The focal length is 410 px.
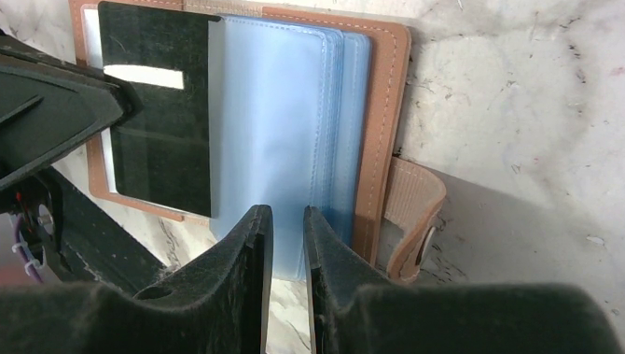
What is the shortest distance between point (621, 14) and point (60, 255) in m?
0.42

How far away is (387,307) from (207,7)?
0.541 ft

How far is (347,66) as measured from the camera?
12.4 cm

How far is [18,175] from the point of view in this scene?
0.17 m

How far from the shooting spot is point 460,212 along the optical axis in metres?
0.12

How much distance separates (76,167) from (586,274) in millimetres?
320

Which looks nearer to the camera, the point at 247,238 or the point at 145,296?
the point at 145,296

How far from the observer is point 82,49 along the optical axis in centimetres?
17.8

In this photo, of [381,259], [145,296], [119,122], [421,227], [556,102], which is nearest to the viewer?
[145,296]

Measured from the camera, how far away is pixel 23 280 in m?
0.49

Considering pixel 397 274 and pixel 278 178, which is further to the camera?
pixel 278 178

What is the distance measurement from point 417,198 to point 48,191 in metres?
0.33

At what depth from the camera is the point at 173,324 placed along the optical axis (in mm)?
44

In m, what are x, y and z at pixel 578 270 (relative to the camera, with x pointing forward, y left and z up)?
(0.108, -0.070, -0.024)

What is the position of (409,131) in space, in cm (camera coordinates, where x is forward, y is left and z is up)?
(12.6, -3.0, 1.4)

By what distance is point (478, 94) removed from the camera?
0.11 m

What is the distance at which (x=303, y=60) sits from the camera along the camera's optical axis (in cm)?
13.0

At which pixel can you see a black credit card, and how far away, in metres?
[160,125], 0.168 metres
